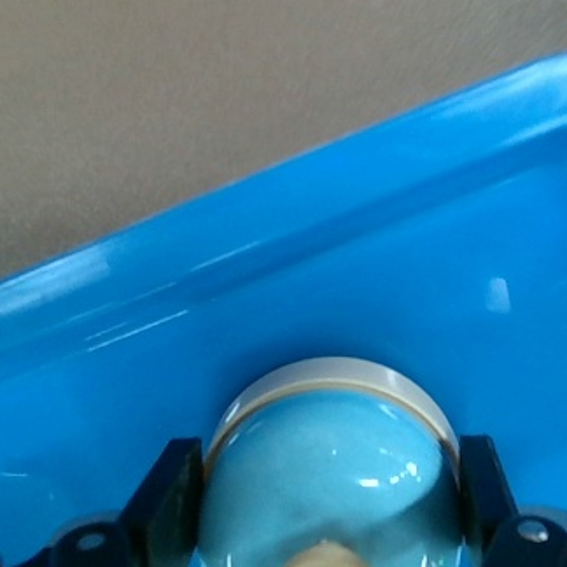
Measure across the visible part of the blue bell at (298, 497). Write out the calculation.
Actual size ~ 5.2 cm
Opposite edges: (203, 497), (459, 497)
Size in the image = 459 - 203 = 256 px
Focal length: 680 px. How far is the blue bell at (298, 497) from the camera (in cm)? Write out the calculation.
Distance from the camera = focal length * actual size / size in the image = 680 * 5.2 / 256 = 13.8 cm
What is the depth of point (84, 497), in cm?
17.2
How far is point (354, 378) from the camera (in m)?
0.151
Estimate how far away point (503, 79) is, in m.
0.129
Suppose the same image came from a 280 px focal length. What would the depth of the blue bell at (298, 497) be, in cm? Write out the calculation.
Distance from the camera = focal length * actual size / size in the image = 280 * 5.2 / 256 = 5.7 cm
